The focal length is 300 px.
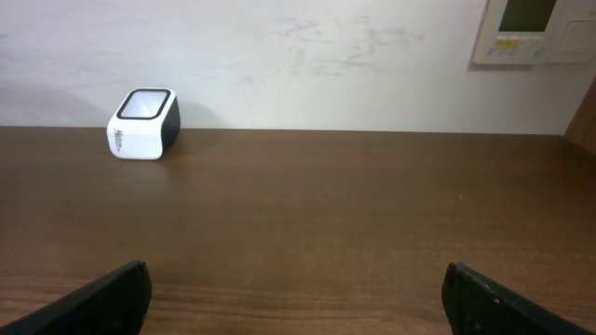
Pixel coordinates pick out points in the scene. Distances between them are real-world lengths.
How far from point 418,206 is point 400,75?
0.289m

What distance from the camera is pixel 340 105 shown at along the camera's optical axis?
613 mm

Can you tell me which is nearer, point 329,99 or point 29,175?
point 29,175

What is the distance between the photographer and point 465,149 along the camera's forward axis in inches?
22.43

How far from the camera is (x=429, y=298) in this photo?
0.929 ft

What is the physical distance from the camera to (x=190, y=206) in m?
0.403

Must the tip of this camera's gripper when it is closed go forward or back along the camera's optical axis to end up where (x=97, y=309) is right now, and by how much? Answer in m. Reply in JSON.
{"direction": "back", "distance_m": 0.025}

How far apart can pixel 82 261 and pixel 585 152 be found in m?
0.830

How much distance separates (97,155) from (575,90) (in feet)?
3.013

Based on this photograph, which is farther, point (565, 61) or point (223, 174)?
point (565, 61)

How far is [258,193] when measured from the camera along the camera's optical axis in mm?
432

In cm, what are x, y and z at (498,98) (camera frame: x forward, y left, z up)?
(60.6, -41.2, 13.8)

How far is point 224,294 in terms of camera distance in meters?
0.283

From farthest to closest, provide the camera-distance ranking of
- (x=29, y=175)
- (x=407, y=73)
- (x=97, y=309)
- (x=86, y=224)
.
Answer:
1. (x=407, y=73)
2. (x=29, y=175)
3. (x=86, y=224)
4. (x=97, y=309)

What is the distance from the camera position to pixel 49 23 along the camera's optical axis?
1.756 feet

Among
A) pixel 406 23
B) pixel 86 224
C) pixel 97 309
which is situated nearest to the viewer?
pixel 97 309

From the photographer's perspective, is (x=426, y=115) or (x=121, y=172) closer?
(x=121, y=172)

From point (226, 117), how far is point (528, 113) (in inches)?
24.69

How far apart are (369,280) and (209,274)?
0.524 ft

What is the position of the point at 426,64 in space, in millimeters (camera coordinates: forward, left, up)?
(573, -249, 194)

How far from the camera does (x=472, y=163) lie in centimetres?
52.2

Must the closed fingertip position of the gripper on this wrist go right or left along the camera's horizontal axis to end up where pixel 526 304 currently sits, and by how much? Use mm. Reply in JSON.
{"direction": "right", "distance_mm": 51}

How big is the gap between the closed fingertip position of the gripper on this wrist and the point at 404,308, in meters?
0.226

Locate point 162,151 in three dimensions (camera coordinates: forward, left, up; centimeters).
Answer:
(50.1, 22.1, 2.5)

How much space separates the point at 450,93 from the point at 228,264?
0.537m

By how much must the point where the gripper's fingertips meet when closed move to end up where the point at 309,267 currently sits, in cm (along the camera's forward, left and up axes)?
(22.0, -1.5, -7.1)

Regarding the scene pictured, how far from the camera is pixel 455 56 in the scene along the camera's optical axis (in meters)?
0.566
